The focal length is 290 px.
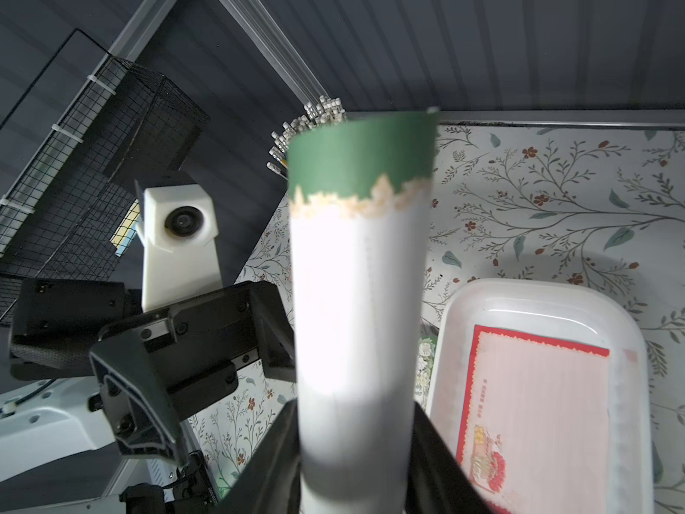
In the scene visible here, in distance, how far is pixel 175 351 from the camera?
0.578ft

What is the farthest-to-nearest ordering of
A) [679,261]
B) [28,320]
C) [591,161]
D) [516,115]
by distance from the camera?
1. [516,115]
2. [591,161]
3. [679,261]
4. [28,320]

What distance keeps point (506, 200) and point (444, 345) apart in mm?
210

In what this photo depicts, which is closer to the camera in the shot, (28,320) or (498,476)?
(28,320)

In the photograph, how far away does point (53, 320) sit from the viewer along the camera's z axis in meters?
0.192

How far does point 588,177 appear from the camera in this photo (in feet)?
1.117

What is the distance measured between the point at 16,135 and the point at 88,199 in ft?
0.355

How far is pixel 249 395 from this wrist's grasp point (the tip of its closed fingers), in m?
0.505

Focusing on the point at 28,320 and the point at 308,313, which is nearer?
the point at 308,313

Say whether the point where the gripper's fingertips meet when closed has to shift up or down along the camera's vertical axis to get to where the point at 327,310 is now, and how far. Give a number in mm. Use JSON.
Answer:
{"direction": "up", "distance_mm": 39}

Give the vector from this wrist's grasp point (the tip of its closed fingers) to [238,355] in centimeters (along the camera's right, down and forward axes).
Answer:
(-7.6, 1.4, 10.9)

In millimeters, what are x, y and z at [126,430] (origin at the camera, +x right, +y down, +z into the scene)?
(-110, 83, 153)

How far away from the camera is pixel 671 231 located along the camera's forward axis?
279mm

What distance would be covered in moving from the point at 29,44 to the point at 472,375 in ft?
2.346

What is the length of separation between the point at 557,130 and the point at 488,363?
0.311m

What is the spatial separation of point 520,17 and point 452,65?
4.52 inches

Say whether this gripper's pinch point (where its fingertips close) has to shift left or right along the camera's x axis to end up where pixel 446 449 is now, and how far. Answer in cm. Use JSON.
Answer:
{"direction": "right", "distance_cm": 2.2}

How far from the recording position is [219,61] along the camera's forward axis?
0.562m

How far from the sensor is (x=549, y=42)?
0.347 meters

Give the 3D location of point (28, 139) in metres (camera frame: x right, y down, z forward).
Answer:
(-0.456, -0.160, 0.435)

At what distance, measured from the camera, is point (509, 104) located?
1.480ft

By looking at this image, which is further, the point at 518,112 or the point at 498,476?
the point at 518,112

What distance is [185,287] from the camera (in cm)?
18.8

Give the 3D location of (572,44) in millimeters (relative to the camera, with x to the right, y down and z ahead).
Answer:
(283, -243, 336)

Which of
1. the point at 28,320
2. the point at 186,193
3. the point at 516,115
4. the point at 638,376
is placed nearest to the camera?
the point at 186,193

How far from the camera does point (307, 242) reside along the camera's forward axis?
60mm

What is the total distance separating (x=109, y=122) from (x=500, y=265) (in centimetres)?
63.3
